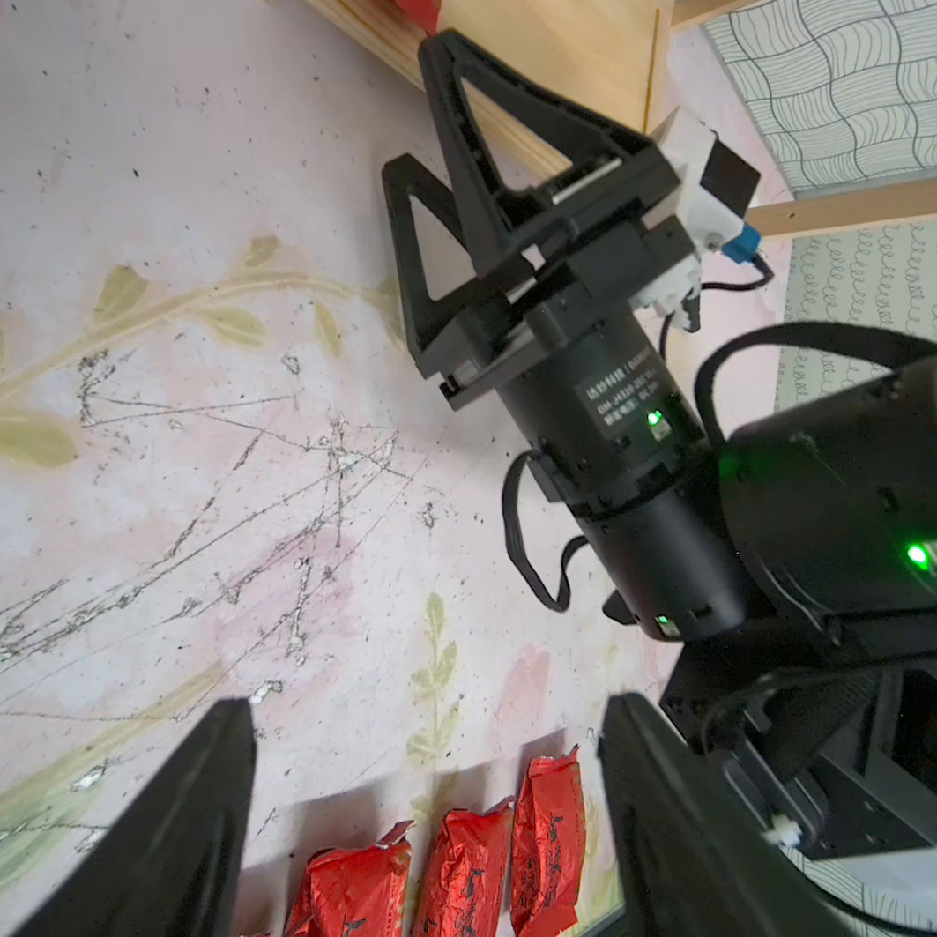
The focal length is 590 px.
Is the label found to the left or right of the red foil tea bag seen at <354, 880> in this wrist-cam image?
right
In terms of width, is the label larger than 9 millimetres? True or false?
True
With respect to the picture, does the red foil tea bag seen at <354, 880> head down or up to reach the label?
up
